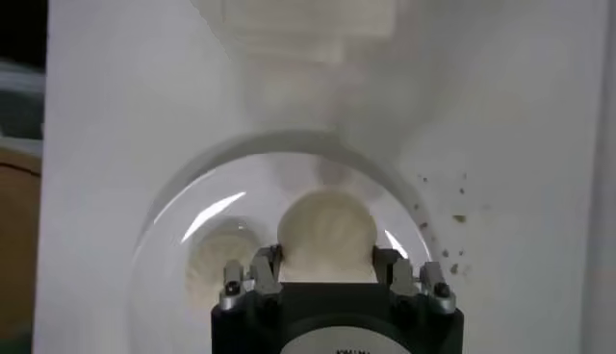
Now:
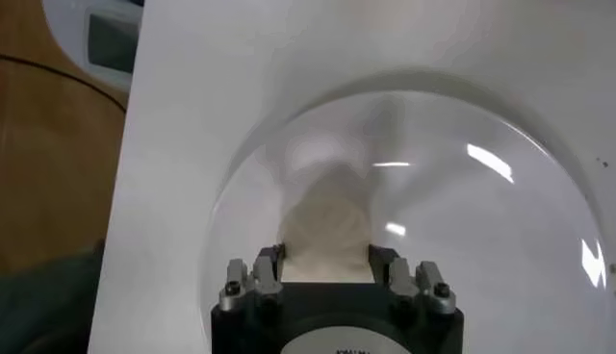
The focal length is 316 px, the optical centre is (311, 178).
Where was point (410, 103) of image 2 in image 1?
[272, 160]
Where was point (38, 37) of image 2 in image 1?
out of view
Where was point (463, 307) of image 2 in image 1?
hidden
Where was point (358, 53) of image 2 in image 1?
[231, 124]
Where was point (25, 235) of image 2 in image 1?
out of view
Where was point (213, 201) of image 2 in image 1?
[131, 262]
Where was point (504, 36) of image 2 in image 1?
[337, 97]
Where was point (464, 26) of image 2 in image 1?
[307, 94]
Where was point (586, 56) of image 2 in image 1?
[395, 105]
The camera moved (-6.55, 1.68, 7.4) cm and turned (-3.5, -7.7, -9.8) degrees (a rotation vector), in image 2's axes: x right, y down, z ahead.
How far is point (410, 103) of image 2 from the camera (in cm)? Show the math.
In image 1: (272, 160)
Lens distortion: small
Without the rotation = (272, 160) rotated by (3.5, 7.7, 9.8) degrees = (320, 138)
Shift in x = 320 - 410 = -90 px
Pixels from centre = 320 - 311 = 9 px
Depth = (focal length * move right - pixels from centre * move ahead) / shift = (316 * (-6.55) - 9 * 7.4) / (-90) = (-2069.8 - 66.6) / (-90) = -2136.4 / (-90) = 23.7 cm
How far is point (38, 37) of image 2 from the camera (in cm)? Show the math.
In image 1: out of view, so can't triangulate
Estimated depth ~ 104.8 cm
